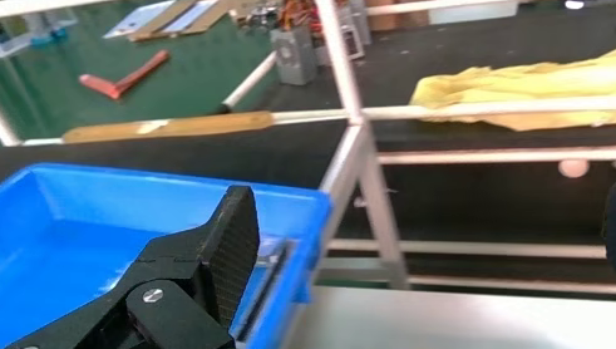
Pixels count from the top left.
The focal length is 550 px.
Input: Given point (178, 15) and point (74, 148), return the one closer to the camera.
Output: Point (74, 148).
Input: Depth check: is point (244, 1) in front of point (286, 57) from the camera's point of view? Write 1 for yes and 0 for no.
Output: 0
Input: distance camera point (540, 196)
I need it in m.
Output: It's roughly 1.5m from the lens.
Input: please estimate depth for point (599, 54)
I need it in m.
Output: It's roughly 1.3m from the lens.
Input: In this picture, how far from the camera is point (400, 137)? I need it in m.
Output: I'd say 1.2m.
